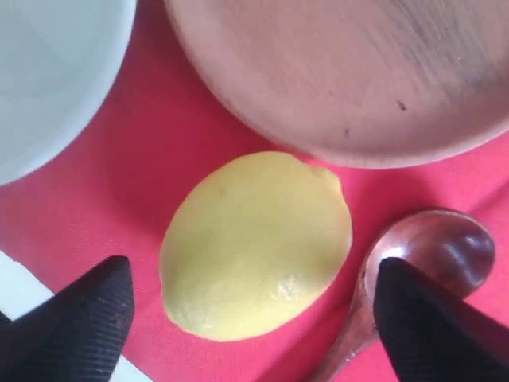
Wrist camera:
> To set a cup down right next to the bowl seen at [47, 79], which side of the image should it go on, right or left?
left
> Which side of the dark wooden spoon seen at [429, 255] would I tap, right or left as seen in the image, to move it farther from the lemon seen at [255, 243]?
left
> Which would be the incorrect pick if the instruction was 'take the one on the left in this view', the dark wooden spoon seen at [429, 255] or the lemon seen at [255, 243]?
the dark wooden spoon
